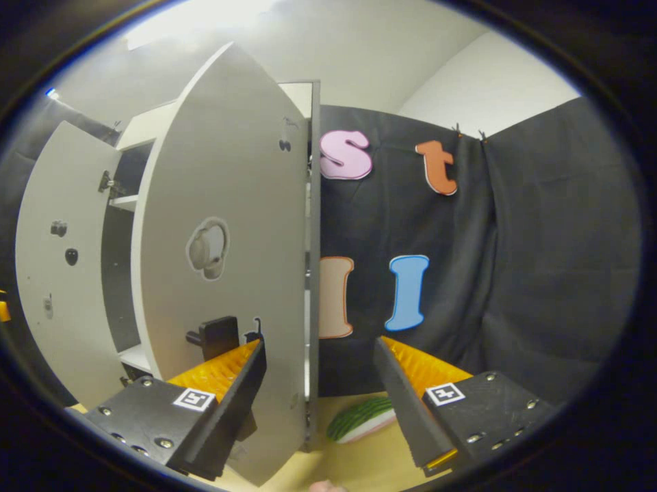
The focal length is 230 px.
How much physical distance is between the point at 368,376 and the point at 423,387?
0.820 metres

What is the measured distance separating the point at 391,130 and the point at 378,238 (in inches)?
20.45

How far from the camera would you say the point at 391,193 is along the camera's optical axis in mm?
747

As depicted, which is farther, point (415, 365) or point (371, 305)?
point (371, 305)

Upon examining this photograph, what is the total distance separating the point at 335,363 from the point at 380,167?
32.79 inches

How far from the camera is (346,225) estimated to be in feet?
2.361

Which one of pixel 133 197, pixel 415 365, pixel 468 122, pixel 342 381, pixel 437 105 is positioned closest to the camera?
pixel 415 365

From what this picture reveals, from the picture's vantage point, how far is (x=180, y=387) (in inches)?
2.39

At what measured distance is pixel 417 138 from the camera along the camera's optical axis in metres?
0.783

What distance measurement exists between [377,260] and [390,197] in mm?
255

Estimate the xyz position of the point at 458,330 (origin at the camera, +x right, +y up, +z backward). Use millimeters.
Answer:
(569, -406, -762)

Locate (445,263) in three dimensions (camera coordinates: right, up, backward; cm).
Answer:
(45.7, -7.4, -76.4)

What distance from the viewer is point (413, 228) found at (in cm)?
75.2

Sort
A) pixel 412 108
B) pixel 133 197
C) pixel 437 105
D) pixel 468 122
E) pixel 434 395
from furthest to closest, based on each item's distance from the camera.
pixel 412 108
pixel 437 105
pixel 468 122
pixel 133 197
pixel 434 395

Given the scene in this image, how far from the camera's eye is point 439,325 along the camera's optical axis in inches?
29.53

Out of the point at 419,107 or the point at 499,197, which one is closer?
the point at 499,197

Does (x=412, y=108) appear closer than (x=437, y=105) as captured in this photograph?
No

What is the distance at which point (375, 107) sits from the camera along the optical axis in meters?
1.777

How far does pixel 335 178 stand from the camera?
723 millimetres

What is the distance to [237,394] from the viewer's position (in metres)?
0.075

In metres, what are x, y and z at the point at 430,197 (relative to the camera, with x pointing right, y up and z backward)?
(0.399, 0.216, -0.769)

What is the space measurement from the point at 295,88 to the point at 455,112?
1303mm

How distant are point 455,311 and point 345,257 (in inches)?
21.20
